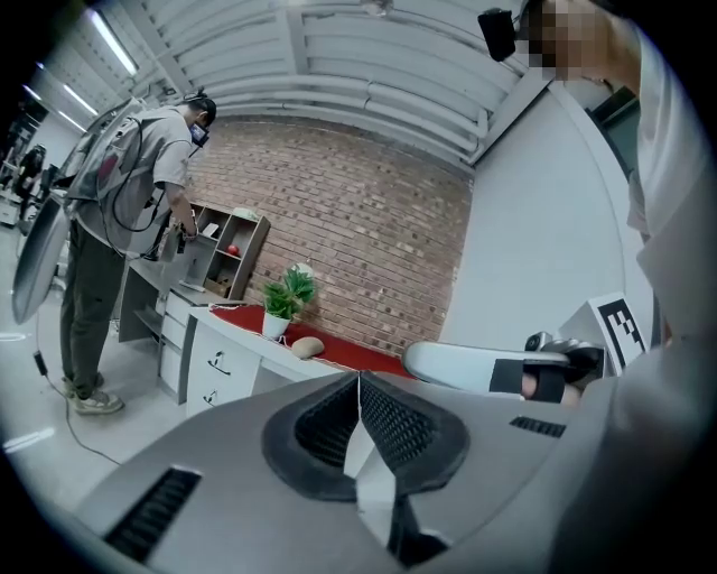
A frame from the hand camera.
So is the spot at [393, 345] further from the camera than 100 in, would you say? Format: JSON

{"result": false}

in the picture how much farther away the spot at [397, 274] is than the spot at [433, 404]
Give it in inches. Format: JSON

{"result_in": 43.6}

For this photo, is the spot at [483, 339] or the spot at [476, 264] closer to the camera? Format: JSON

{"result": "spot at [483, 339]"}

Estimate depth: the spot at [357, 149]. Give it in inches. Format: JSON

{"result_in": 49.1}

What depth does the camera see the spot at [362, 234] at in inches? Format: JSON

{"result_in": 46.3}

